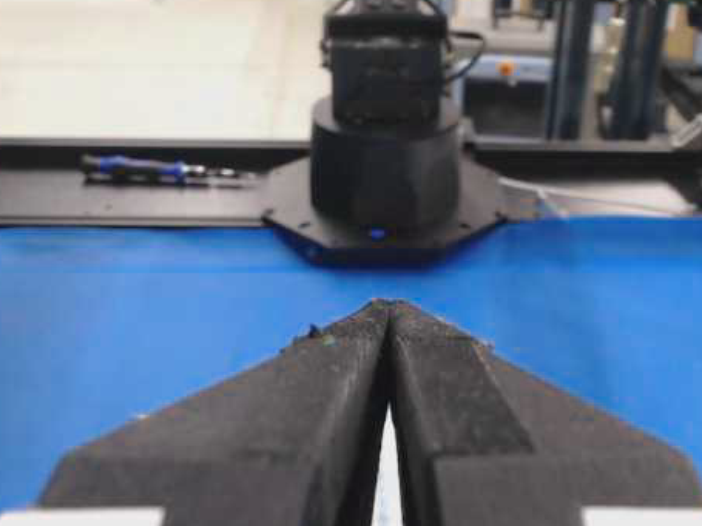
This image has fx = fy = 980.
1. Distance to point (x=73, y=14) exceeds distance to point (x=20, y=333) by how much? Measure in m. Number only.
3.452
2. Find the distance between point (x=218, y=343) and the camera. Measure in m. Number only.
0.697
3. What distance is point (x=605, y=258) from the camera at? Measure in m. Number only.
0.803
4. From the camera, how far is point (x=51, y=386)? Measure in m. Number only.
0.117
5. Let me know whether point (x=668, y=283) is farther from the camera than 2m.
no
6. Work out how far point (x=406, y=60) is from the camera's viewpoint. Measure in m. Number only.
0.751
